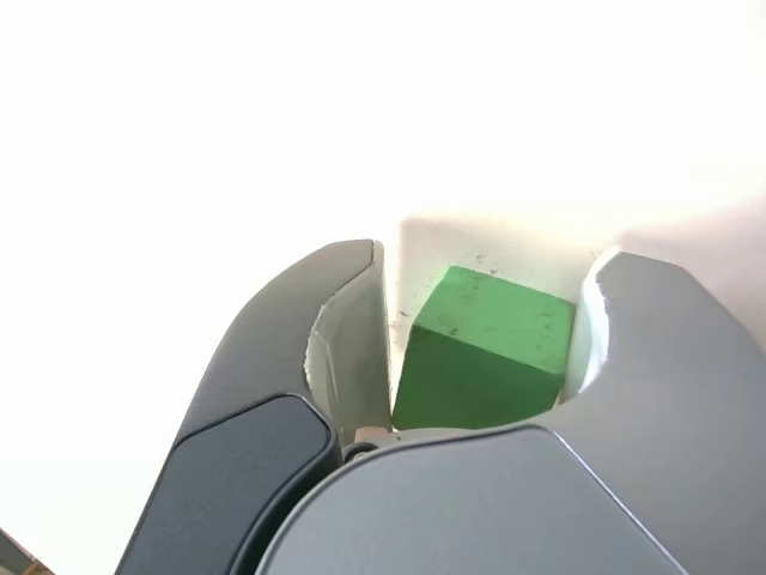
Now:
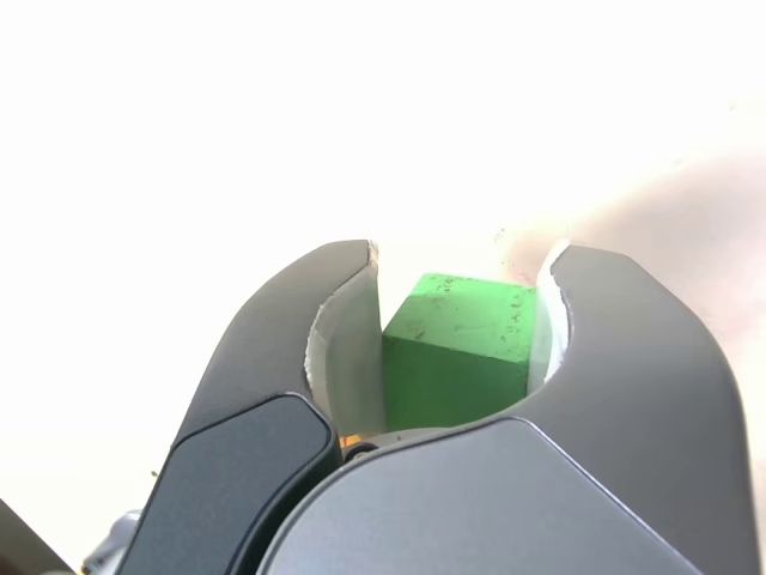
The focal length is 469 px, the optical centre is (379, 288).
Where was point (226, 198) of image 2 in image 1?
[152, 278]
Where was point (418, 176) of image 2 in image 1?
[356, 216]
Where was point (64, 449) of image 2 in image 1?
[101, 544]
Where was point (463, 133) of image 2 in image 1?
[400, 143]
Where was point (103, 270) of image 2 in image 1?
[69, 369]
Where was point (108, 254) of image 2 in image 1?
[67, 353]
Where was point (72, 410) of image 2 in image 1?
[94, 507]
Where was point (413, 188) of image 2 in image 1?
[354, 233]
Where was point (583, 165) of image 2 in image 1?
[597, 156]
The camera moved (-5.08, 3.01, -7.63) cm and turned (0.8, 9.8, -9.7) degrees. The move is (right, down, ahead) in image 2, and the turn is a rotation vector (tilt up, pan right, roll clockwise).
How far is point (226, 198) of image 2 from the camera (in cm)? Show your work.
Same point in image 1: (152, 278)
Lens distortion: small
With the camera's turn undone = (152, 278) rotated by (-0.8, -9.8, 9.7) degrees = (49, 234)
Shift in x = 49 - 226 = -177 px
Pixels from centre = 49 - 379 = -330 px
Depth = (focal length * move right - pixels from centre * move ahead) / shift = (469 * (-5.08) - (-330) * (-7.63)) / (-177) = (-2382.52 - 2517.9) / (-177) = -4900.42 / (-177) = 27.7 cm
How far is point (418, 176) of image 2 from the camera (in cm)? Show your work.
Same point in image 1: (356, 216)
Lens distortion: small
With the camera's turn undone = (356, 216) rotated by (-0.8, -9.8, 9.7) degrees = (287, 211)
Shift in x = 287 - 418 = -131 px
Pixels from centre = 287 - 379 = -92 px
Depth = (focal length * move right - pixels from centre * move ahead) / shift = (469 * (-5.08) - (-92) * (-7.63)) / (-131) = (-2382.52 - 701.96) / (-131) = -3084.48 / (-131) = 23.5 cm
